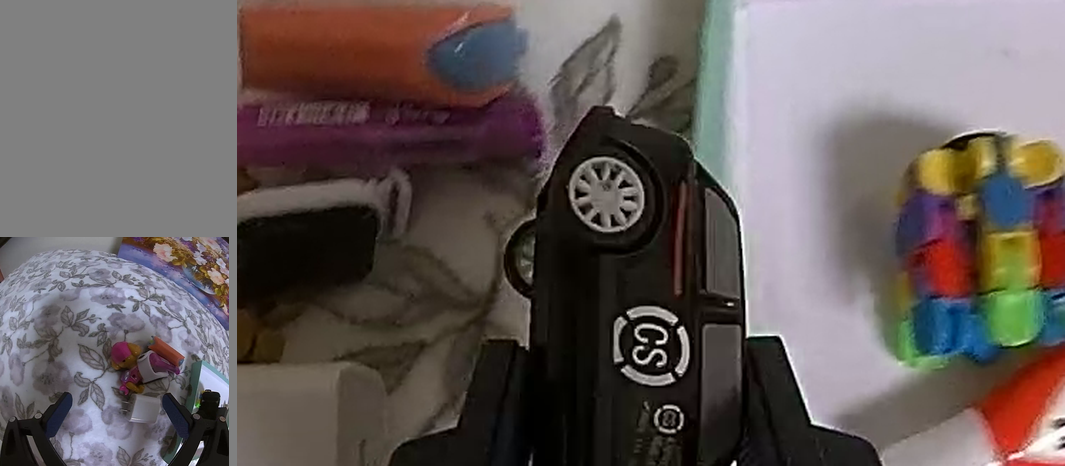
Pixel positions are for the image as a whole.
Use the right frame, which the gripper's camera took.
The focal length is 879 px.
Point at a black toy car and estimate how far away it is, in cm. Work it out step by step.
Location: (634, 301)
Opposite edges: (526, 395), (743, 385)
Span in the image = √((743 - 526)² + (395 - 385)²) = 217 px
Physical span ≈ 2.8 cm
Distance = focal length × physical span / span in the image = 879 × 2.8 / 217 = 11.3 cm
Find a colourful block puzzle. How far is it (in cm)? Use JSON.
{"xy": [991, 259], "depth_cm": 14.6}
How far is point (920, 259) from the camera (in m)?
0.157
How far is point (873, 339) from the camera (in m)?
0.179
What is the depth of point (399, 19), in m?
0.199
